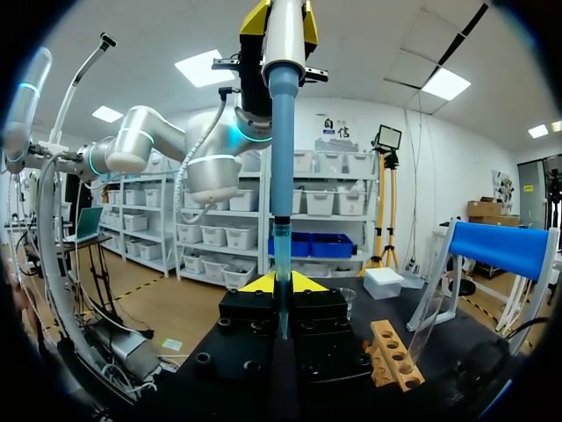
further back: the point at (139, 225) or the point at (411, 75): point at (139, 225)
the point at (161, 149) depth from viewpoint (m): 0.46
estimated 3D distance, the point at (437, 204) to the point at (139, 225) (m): 4.78
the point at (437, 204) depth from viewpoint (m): 2.13
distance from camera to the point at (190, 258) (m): 2.08
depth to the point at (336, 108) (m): 2.33
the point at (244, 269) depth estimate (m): 2.02
